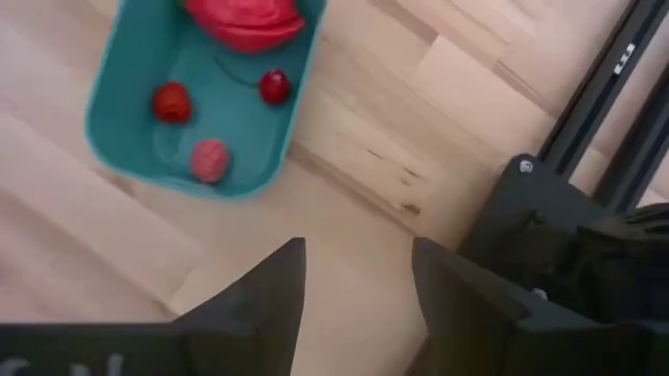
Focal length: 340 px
Give the along-axis distance from the fingertip plane to the red strawberry @ (172, 106).
A: 18.9cm B: 12.8cm C: 8.7cm
B
The cherry @ (275, 83): nearer than 10cm to the end effector's fingertips?
A: No B: Yes
A
lateral/vertical alignment correction for the red strawberry @ (172, 106)
A: 11.4cm to the left, then 3.0cm down B: 11.4cm to the right, then 3.0cm up C: 11.4cm to the left, then 3.0cm up D: 11.4cm to the right, then 3.0cm down
C
